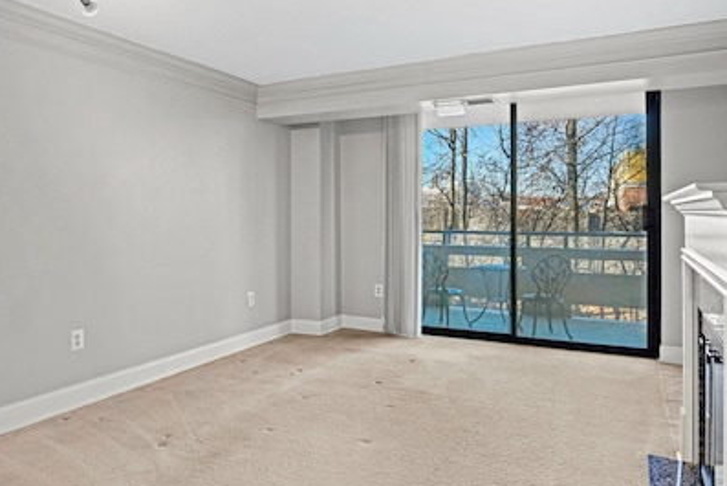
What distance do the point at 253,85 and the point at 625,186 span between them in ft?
10.9

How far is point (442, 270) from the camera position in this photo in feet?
19.5

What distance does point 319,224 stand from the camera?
5698mm

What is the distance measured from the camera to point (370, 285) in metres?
6.00

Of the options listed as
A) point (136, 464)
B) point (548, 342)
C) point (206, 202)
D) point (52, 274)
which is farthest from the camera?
point (548, 342)

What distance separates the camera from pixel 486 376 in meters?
4.39

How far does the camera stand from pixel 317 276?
5731 millimetres

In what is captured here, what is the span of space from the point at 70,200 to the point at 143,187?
0.59 meters

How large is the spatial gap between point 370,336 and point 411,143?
187 centimetres

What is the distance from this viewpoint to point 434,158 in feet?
19.5

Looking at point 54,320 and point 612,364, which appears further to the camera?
point 612,364

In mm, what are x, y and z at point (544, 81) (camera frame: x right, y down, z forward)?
(1243, -1118, 4100)

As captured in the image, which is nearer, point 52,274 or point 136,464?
point 136,464

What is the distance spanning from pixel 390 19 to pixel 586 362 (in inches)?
122

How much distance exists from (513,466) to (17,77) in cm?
327

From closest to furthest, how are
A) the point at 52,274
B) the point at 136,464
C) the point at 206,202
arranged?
the point at 136,464 < the point at 52,274 < the point at 206,202

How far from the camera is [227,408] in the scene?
3.61 meters

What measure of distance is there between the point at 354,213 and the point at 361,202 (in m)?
0.14

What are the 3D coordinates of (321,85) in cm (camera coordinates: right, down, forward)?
(-36, -131, 481)

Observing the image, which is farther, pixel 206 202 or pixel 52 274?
pixel 206 202

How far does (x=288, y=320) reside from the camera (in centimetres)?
580

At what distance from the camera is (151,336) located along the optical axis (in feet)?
13.5

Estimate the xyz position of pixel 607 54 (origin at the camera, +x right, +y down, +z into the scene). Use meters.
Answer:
(1.59, -1.25, 3.92)
